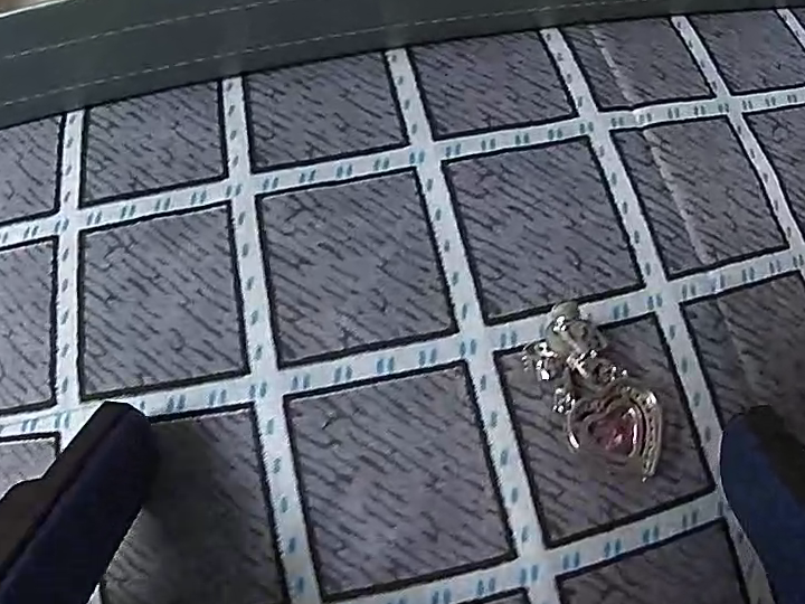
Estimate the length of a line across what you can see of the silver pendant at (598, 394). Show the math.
Actual span ≈ 1.6 cm
Endpoints: (562, 425), (628, 369)
Apparent span = √((628 - 562)² + (425 - 369)²) = 87 px
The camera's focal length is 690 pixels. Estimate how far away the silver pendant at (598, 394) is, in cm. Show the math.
Distance = focal length × actual span / apparent span = 690 × 1.6 / 87 = 12.7 cm
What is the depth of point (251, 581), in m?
0.101
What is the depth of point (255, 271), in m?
0.130
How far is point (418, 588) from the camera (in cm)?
10.3
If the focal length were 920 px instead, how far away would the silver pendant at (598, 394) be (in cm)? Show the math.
Distance = focal length × actual span / apparent span = 920 × 1.6 / 87 = 16.9 cm
